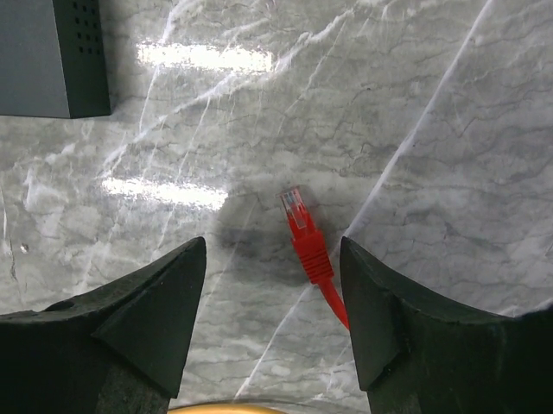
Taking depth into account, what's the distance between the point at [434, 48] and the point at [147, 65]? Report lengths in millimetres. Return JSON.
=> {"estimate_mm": 115}
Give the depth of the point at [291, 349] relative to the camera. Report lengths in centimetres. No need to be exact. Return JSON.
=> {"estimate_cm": 18}
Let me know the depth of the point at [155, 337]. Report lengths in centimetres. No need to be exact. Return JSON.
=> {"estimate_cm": 10}
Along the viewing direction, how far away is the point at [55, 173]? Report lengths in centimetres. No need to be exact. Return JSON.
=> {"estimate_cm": 16}
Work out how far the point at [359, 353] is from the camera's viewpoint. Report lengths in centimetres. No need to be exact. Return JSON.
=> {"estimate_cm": 11}
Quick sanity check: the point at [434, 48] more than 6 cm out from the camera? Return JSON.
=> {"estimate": true}
